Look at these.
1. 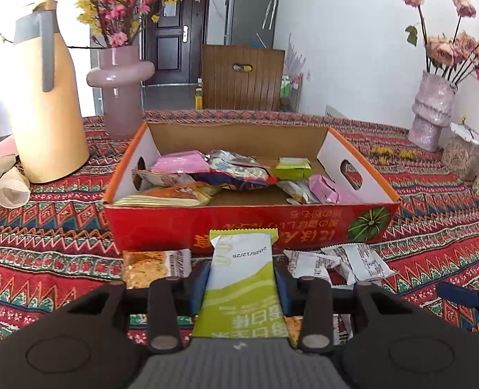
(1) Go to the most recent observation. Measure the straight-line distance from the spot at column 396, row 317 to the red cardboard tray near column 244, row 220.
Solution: about 18.6 cm
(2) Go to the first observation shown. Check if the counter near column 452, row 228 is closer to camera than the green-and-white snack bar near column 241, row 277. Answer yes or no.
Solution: no
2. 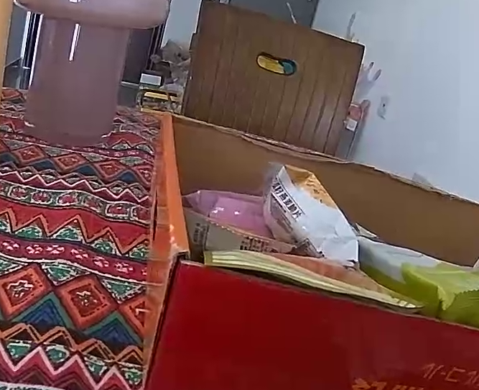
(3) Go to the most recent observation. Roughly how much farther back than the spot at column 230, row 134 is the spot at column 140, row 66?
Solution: about 376.3 cm
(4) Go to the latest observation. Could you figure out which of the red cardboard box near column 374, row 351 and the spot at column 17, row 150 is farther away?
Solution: the spot at column 17, row 150
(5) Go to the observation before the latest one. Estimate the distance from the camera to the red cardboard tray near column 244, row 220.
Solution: about 24.1 cm
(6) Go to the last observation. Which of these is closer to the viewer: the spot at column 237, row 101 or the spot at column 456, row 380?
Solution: the spot at column 456, row 380
